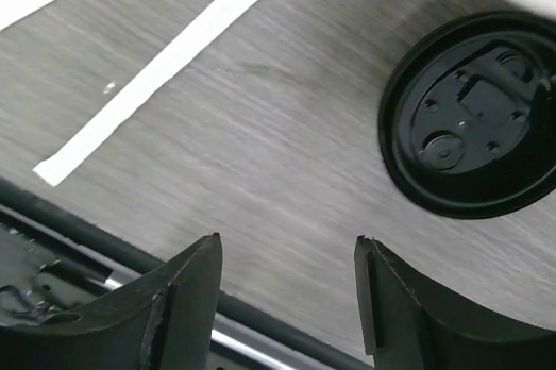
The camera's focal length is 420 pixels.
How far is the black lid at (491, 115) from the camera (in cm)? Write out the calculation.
True span ≈ 8.8 cm
Opposite edges: (482, 14), (500, 214)
Span in the image = √((500 - 482)² + (214 - 14)²) = 201 px
Depth = focal length × true span / span in the image = 420 × 8.8 / 201 = 18.4 cm
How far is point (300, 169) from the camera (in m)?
0.23
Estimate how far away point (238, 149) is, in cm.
22.5
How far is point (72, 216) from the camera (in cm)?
27.8
